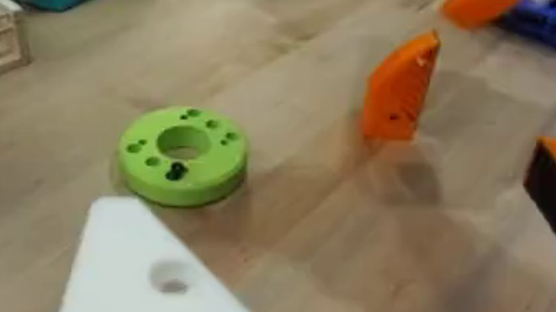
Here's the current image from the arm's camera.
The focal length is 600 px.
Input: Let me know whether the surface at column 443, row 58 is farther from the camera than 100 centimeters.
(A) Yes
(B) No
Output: (B)
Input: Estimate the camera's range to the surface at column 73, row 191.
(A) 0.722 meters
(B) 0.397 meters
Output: (B)
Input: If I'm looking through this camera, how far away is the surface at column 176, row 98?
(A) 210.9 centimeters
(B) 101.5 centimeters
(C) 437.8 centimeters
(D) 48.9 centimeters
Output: (D)
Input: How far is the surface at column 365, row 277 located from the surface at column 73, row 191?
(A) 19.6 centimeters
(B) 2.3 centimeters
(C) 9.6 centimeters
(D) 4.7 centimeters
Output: (A)
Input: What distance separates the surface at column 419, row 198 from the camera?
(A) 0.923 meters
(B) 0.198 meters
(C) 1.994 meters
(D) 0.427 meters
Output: (D)
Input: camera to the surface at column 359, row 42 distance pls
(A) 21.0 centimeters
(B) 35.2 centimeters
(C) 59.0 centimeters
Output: (C)
